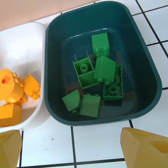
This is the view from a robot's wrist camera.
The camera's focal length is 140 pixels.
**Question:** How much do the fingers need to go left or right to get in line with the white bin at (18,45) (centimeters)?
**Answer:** It's 13.3 cm to the left.

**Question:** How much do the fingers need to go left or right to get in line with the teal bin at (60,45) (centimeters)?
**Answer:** It's 1.9 cm to the left.

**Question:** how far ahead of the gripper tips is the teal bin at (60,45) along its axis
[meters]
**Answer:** 0.272 m from the fingertips.

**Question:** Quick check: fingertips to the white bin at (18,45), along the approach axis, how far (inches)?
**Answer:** 12.1 in along the approach axis.

